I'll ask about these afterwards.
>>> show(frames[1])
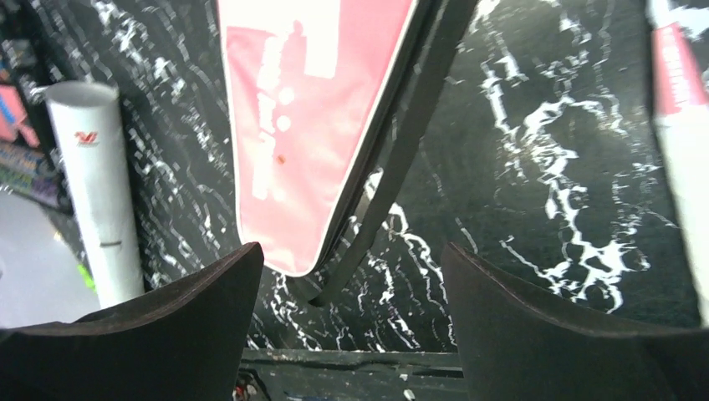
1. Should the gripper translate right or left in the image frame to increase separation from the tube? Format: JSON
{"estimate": "right"}
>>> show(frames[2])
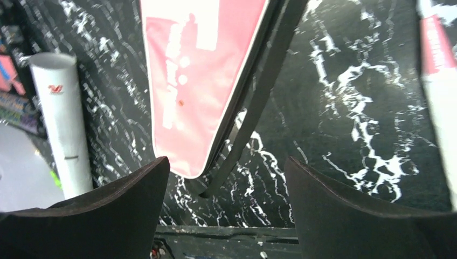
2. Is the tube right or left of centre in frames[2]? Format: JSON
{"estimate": "left"}
